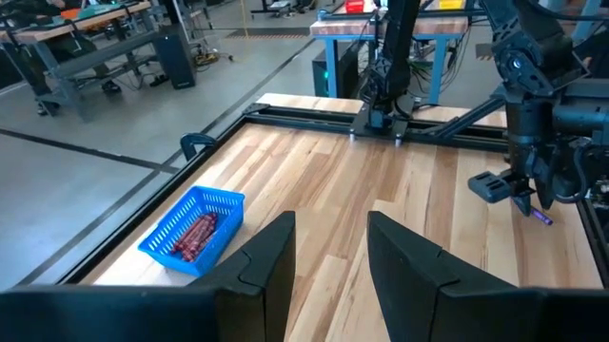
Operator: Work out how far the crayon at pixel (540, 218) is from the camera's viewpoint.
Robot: It's 0.49 m away.
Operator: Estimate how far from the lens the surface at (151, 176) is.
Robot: About 2.23 m.
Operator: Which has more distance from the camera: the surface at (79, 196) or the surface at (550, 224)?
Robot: The surface at (79, 196) is further.
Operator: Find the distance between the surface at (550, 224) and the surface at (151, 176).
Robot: Estimated: 2.31 m.
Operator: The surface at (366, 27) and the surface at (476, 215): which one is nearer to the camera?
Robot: The surface at (476, 215) is in front.
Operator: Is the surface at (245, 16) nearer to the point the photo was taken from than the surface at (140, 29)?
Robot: no
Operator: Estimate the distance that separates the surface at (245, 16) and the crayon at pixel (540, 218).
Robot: Roughly 6.42 m.
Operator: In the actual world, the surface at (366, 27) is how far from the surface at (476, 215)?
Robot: I'd say 1.35 m.
